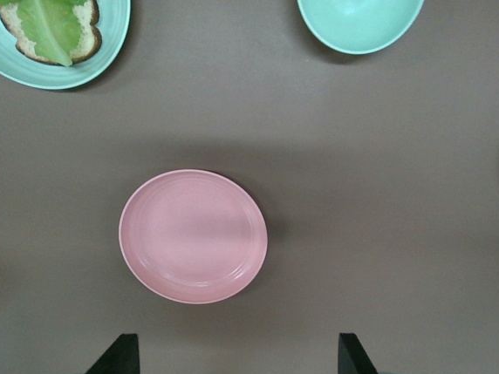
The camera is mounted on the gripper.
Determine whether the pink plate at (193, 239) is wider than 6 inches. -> yes
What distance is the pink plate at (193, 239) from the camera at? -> ~19.0 inches
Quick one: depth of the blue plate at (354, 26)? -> ~15.0 inches
